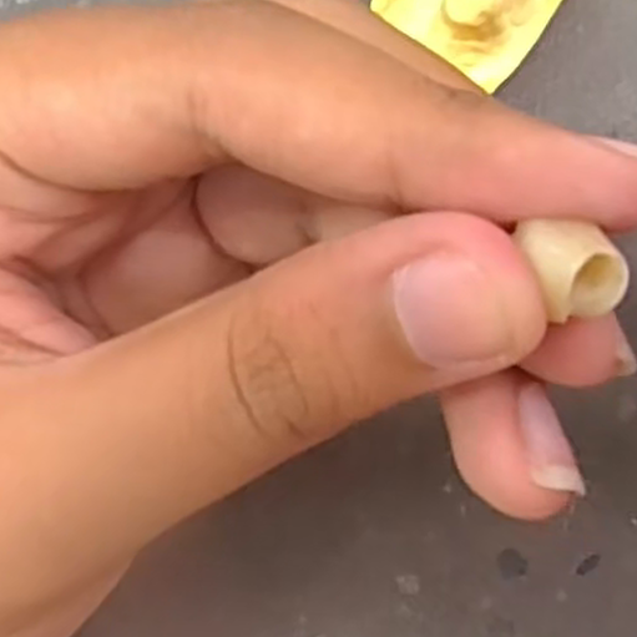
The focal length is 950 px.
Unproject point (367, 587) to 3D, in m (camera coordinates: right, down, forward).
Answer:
(0.009, 0.046, 0.175)

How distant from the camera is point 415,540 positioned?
17.1 cm

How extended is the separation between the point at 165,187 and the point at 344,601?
92mm

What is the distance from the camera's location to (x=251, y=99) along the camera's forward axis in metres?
0.08

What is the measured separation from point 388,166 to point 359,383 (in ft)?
0.07

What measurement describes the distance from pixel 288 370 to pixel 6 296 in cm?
3.5

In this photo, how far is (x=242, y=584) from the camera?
0.18 metres

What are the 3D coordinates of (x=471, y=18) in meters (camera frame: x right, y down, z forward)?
(0.021, -0.042, 0.128)

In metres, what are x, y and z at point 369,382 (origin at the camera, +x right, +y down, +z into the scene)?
(0.005, 0.005, 0.088)

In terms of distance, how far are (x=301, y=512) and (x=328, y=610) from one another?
0.70 inches

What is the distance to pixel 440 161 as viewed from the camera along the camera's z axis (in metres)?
0.08

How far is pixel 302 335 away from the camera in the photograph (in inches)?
3.40

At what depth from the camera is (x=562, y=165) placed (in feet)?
0.26

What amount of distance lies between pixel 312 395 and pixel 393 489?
0.281 feet

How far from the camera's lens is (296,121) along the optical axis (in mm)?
83

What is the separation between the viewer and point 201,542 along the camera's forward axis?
0.583 feet

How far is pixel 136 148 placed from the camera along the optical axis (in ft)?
0.29
